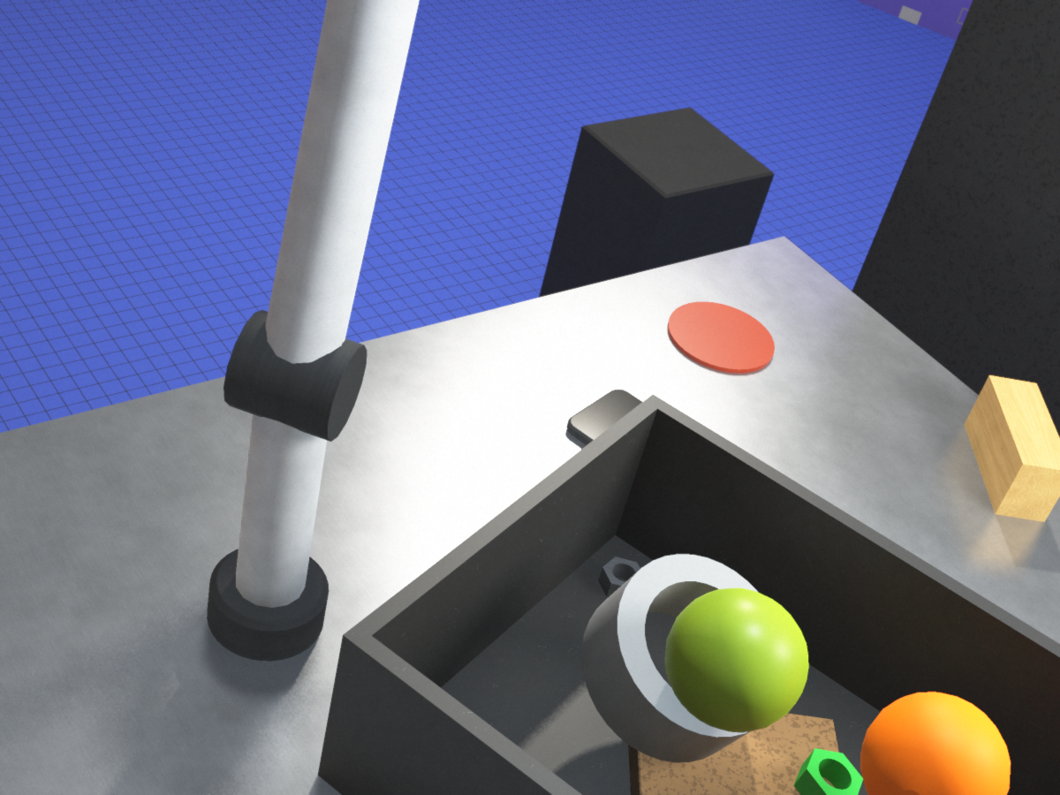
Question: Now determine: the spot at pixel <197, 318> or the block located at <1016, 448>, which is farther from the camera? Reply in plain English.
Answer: It's the spot at pixel <197, 318>.

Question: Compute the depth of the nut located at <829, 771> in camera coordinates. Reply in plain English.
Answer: It's 0.8 meters away.

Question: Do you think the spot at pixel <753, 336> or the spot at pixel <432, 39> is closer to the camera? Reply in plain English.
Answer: The spot at pixel <753, 336> is closer to the camera.

